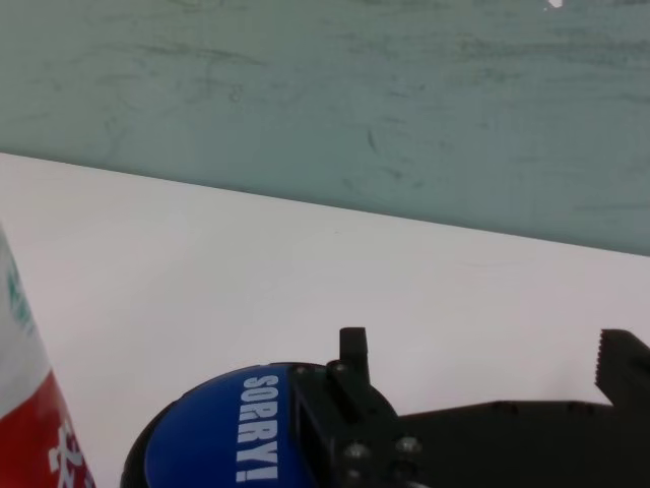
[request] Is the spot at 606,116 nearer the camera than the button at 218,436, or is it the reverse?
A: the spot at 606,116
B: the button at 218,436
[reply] B
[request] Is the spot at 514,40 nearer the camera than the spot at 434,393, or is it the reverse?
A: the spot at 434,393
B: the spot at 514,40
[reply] A
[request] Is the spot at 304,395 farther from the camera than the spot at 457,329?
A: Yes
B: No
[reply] B
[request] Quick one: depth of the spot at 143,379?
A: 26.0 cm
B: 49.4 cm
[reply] A
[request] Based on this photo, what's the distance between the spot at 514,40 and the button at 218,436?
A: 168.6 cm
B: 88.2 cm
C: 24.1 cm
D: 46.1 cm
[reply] C
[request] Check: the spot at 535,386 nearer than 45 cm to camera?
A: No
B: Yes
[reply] B
